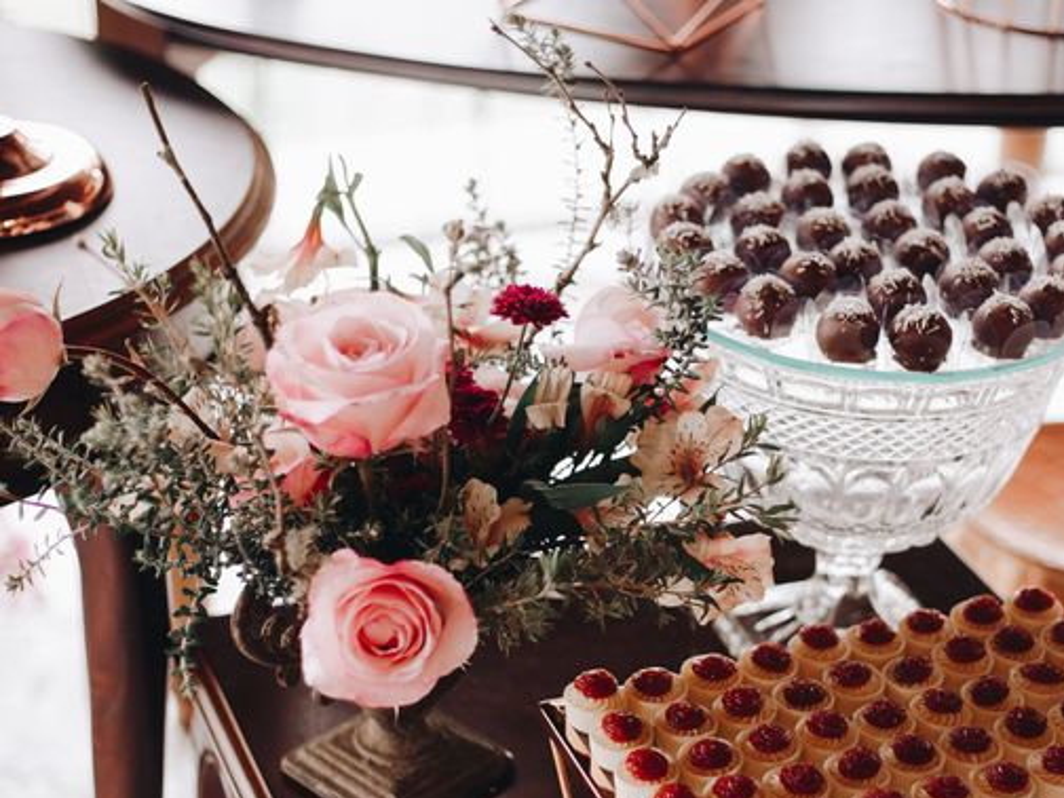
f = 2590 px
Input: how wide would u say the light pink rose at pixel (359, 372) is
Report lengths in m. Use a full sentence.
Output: A grasp on the light pink rose at pixel (359, 372) requires a jaw opening of about 0.078 metres.
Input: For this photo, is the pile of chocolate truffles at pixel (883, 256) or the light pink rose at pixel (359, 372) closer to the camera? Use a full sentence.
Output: When the pile of chocolate truffles at pixel (883, 256) and the light pink rose at pixel (359, 372) are compared by distance to the camera, the closer is the light pink rose.
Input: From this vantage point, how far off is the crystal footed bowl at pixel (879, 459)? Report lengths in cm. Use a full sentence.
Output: From the lens, the crystal footed bowl at pixel (879, 459) is about 147.2 centimetres away.
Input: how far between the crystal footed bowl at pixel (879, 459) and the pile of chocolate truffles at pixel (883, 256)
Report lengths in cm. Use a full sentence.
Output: distance from the crystal footed bowl at pixel (879, 459) to the pile of chocolate truffles at pixel (883, 256) is roughly 15.4 centimetres
